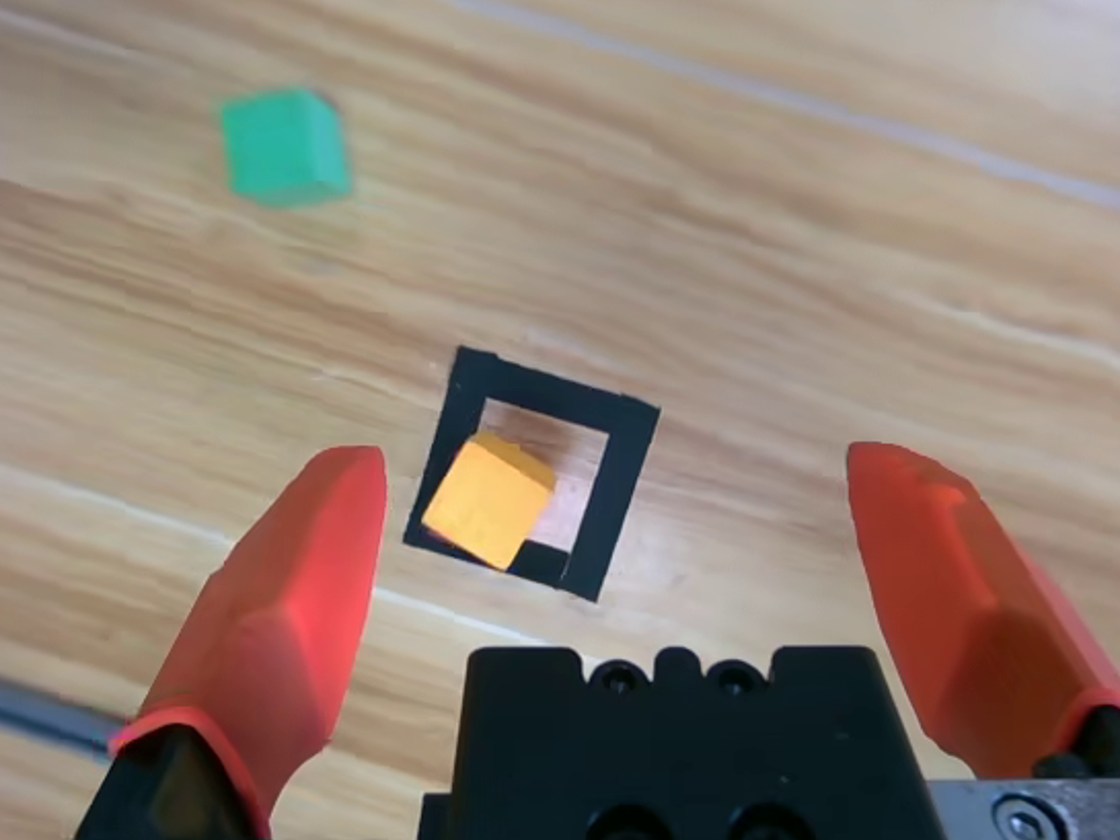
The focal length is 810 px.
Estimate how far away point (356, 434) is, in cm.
39.9
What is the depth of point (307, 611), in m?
0.105
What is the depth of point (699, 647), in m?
0.402
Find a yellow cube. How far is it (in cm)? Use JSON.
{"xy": [496, 491], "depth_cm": 31.6}
